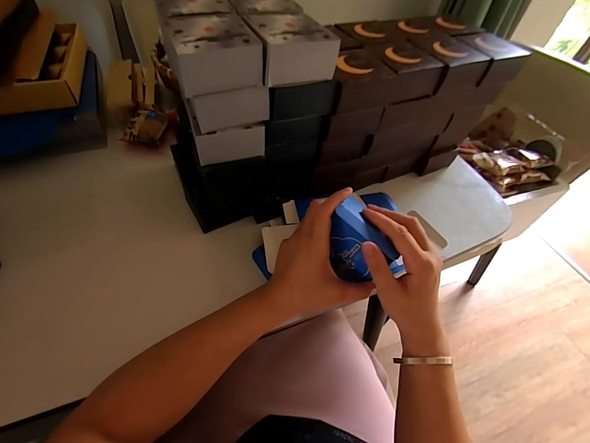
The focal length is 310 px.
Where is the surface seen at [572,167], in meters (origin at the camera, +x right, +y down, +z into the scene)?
(0.679, -0.134, 0.794)

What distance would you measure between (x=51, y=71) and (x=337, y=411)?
0.81 metres

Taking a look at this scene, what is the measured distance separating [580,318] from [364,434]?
124.2 cm

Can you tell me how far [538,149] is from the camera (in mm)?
846

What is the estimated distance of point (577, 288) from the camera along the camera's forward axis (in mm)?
1347

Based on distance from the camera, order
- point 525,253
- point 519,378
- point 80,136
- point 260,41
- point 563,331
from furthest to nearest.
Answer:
point 525,253, point 563,331, point 519,378, point 80,136, point 260,41

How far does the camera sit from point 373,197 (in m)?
0.54

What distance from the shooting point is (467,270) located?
4.367 feet

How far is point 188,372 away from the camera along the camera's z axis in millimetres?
321

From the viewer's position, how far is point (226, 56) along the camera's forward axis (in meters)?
0.30

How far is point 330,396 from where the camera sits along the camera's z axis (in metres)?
0.55

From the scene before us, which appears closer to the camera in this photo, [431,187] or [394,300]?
[394,300]

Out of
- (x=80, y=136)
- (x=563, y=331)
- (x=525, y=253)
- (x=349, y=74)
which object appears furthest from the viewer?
(x=525, y=253)

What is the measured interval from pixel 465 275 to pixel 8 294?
1434 mm

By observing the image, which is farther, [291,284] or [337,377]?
[337,377]

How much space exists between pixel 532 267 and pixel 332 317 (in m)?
1.18

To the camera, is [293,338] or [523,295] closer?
[293,338]

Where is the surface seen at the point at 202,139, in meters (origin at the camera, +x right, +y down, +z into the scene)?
(-0.111, -0.098, 0.361)

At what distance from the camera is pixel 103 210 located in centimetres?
64.9

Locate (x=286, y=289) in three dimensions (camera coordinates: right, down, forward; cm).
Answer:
(-1.0, 7.6, 34.9)

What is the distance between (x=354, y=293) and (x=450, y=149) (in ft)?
1.35

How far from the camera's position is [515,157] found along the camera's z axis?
82.4cm

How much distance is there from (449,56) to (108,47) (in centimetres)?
92.0
